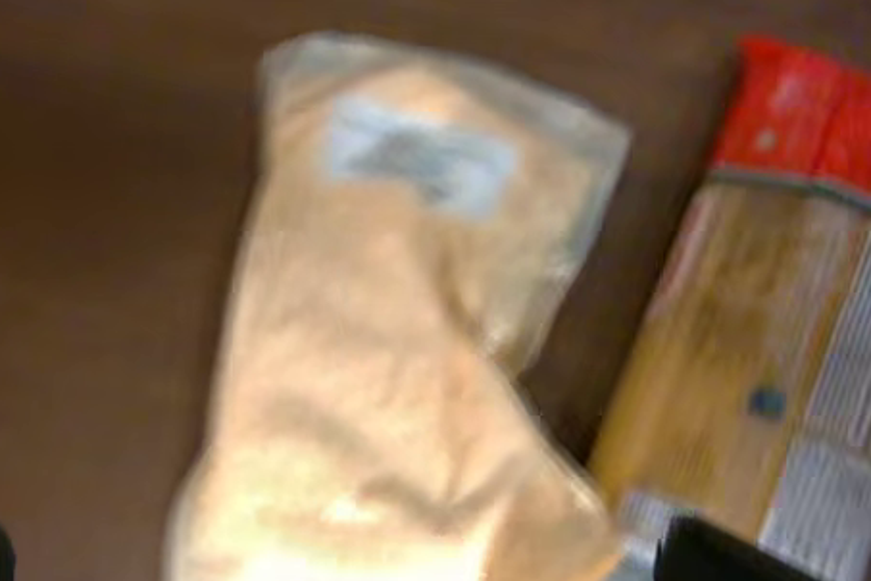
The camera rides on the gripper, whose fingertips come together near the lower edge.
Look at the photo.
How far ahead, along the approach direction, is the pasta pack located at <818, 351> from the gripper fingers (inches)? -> ~4.4 inches.
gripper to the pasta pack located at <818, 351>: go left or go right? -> Right.
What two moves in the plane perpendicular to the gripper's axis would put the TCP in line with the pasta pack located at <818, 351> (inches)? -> 6.0 inches right, then 0.9 inches down.
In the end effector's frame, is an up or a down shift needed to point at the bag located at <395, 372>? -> Down.
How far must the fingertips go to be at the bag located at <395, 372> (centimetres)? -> ~12.3 centimetres.
